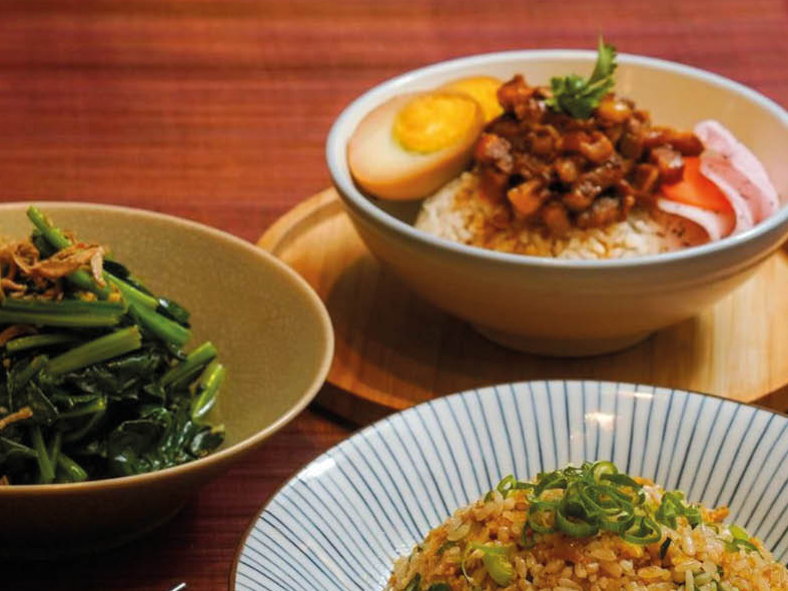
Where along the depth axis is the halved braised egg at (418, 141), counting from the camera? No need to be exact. about 81 cm
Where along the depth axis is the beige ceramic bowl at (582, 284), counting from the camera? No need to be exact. about 75 cm
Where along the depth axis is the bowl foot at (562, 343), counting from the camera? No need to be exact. about 79 cm
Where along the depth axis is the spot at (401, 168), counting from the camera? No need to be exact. about 81 cm
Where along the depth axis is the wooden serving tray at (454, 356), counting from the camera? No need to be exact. about 80 cm
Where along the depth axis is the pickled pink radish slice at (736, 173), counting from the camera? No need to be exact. about 79 cm
